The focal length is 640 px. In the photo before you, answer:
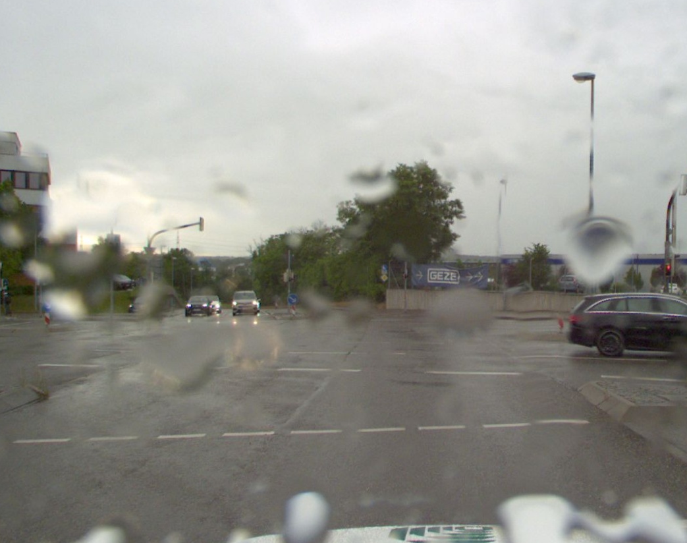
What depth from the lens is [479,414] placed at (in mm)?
7210

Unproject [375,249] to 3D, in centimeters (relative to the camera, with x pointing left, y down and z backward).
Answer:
(-297, -179, -5244)

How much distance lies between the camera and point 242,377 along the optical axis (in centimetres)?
1187

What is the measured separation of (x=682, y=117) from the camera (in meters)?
6.11

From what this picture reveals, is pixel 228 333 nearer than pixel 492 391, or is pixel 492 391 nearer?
pixel 492 391

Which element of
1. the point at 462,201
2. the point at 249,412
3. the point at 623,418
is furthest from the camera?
the point at 462,201

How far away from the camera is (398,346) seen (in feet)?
54.7

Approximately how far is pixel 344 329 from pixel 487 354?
37.7 feet

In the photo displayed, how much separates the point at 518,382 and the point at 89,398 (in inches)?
255

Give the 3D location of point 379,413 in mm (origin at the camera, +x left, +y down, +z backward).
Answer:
(-479, 1713, -7791)

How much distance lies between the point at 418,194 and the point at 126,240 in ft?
66.9

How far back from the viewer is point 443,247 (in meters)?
49.0

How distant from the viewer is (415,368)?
1235cm

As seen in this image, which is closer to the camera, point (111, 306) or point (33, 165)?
point (111, 306)

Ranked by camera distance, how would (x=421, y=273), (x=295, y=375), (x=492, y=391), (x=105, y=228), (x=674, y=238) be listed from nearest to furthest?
(x=492, y=391)
(x=295, y=375)
(x=674, y=238)
(x=105, y=228)
(x=421, y=273)

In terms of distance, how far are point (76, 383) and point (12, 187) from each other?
61.5m

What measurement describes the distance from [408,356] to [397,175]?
35.7 metres

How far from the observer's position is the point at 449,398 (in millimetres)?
8580

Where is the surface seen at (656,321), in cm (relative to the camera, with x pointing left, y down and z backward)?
(-700, 109, -1335)

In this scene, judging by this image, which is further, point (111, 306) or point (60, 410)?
point (111, 306)

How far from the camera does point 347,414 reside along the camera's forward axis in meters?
7.80

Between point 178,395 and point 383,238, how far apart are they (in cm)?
4295

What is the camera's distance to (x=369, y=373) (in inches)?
465
